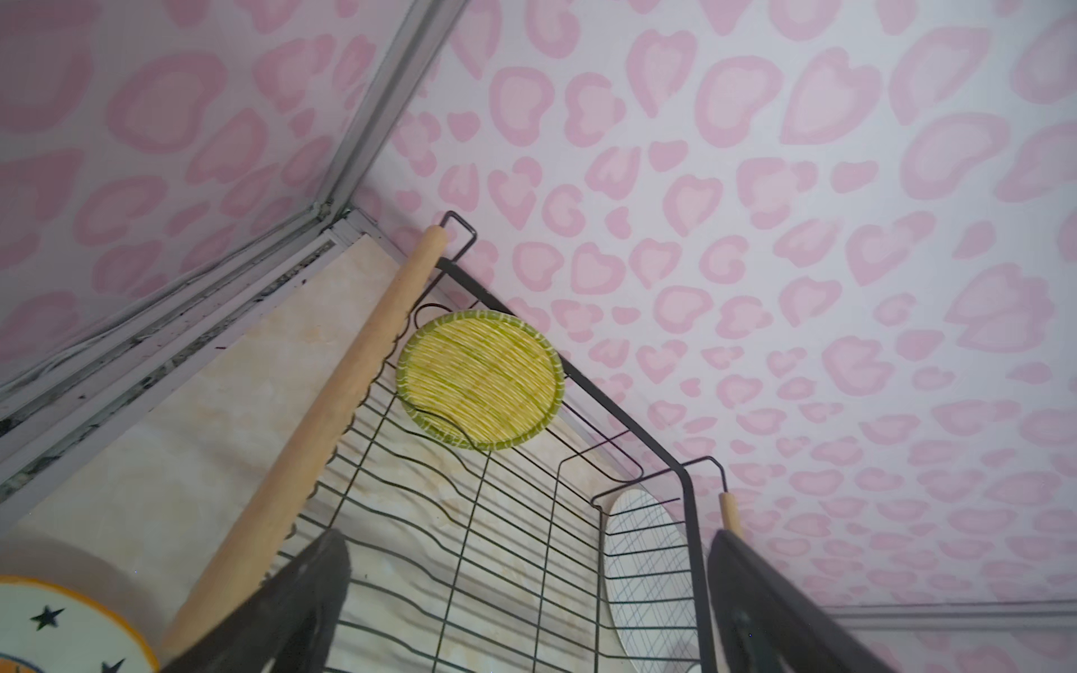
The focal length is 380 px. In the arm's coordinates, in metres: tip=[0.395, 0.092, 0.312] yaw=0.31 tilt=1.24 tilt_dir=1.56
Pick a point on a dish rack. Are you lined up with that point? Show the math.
Dish rack: at (473, 534)
Spot straight below the gripper: (234, 614)
Offset right in the picture ~ 0.202 m
Offset up in the picture ~ 0.075 m
Picture right, in the arm's axes = (cos(yaw), sin(yaw)) = (cos(0.31), sin(0.31)) = (0.952, 0.305)
Picture up, in the arm's axes = (-sin(yaw), cos(yaw)) = (-0.305, 0.952)
Move = offset right * picture right + offset up * picture up = 0.202 * (0.952, 0.305) + 0.075 * (-0.305, 0.952) = (0.169, 0.133) m
New position = tip + move = (0.395, 0.092) + (0.169, 0.133) = (0.564, 0.225) m
Distance to move = sqrt(0.169**2 + 0.133**2) = 0.215 m
Lined up (within 0.02 m)? 0.215 >= 0.02, so no
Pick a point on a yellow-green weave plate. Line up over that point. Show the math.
Yellow-green weave plate: at (480, 372)
Spot straight below the gripper: (234, 614)
Offset right in the picture ~ 0.131 m
Offset up in the picture ~ 0.200 m
Picture right, in the arm's axes = (cos(yaw), sin(yaw)) = (cos(0.31), sin(0.31)) = (0.952, 0.305)
Picture up, in the arm's axes = (-sin(yaw), cos(yaw)) = (-0.305, 0.952)
Move = offset right * picture right + offset up * picture up = 0.131 * (0.952, 0.305) + 0.200 * (-0.305, 0.952) = (0.064, 0.230) m
New position = tip + move = (0.395, 0.092) + (0.064, 0.230) = (0.459, 0.322) m
Distance to move = sqrt(0.064**2 + 0.230**2) = 0.239 m
Lined up to begin with (within 0.02 m)? 0.239 >= 0.02, so no
